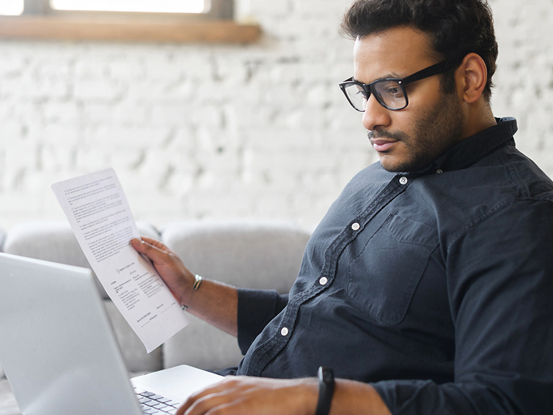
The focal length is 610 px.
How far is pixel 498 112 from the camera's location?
245cm

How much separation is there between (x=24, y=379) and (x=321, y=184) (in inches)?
61.6

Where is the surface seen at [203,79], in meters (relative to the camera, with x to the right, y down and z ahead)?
(-0.27, -0.48, 2.32)

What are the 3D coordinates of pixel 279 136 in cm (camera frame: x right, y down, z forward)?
(1, -28, 238)

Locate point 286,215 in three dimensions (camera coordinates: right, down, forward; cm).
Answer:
(4, 3, 241)

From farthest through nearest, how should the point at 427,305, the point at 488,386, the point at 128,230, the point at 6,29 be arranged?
the point at 6,29
the point at 128,230
the point at 427,305
the point at 488,386

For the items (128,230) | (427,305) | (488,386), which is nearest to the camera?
(488,386)

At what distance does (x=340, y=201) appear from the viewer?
135 cm

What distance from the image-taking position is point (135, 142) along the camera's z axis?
2.30m

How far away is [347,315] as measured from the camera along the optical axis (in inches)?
42.2

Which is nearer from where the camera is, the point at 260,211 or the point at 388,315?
the point at 388,315

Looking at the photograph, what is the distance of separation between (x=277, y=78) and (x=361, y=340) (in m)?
1.52

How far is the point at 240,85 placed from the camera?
7.69 feet

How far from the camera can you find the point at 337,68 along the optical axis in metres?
2.38

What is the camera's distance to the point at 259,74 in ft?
7.72

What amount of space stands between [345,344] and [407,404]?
247 mm

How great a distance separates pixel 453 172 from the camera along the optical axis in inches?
43.0

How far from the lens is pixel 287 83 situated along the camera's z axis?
2.37m

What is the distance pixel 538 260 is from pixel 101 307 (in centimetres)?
58

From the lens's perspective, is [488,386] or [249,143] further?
[249,143]

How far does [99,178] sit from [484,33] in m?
0.78

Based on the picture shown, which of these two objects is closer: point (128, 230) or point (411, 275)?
point (411, 275)

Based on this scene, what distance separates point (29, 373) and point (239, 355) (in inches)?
34.8
